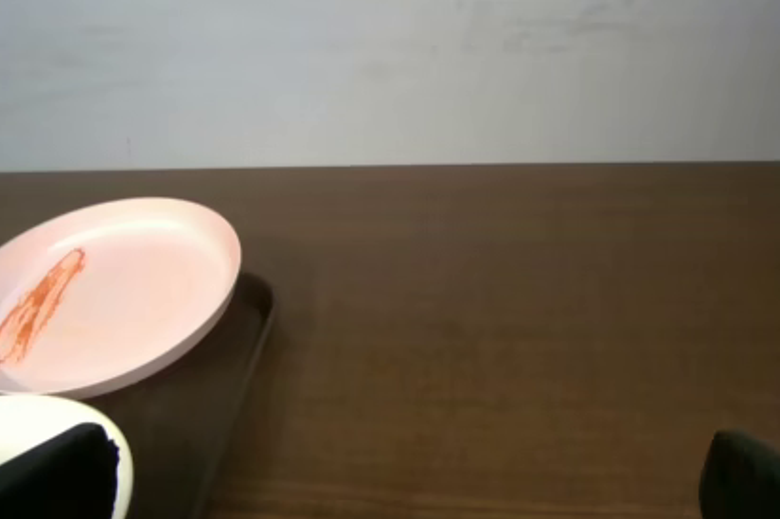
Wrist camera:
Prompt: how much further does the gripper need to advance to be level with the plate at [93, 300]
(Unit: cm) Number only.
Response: 28.7

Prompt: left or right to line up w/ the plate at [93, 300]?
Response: left

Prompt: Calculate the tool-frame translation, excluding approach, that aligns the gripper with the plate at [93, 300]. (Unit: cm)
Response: 21.5 to the left, 14.4 down

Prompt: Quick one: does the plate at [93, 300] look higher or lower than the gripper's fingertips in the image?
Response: higher

